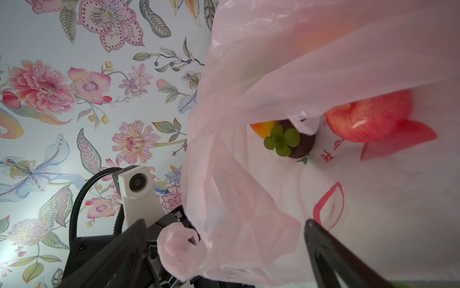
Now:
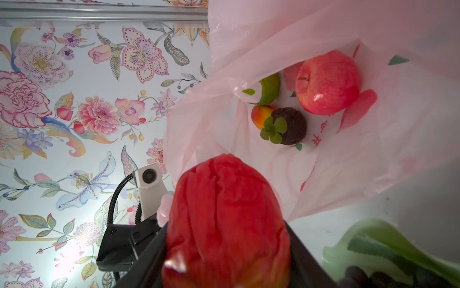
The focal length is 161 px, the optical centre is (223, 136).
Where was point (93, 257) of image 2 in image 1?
[39, 257]
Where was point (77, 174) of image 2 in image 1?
[11, 161]
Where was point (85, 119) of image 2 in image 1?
[22, 90]
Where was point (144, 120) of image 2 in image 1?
[109, 99]
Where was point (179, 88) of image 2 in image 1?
[156, 65]
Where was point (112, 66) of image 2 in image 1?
[63, 22]
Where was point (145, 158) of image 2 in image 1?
[109, 145]
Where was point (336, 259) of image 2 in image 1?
out of view
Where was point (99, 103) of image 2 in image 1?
[43, 71]
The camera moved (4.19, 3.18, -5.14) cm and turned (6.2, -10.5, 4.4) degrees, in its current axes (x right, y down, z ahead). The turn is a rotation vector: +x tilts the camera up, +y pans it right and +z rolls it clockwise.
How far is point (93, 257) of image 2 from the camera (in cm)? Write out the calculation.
Same point in image 1: (39, 257)
Lens distortion: small, but non-square pixels can throw off triangulation
Depth by eye ~ 66.0 cm
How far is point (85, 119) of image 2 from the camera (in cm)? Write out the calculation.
Same point in image 1: (22, 90)
Lens distortion: small
Corrected for the turn = (22, 90) rotated by (-6.2, 10.5, -4.4) degrees = (85, 126)
Disparity in y = 126 - 119 = 7 px, too small to triangulate
Depth by eye ~ 55.8 cm
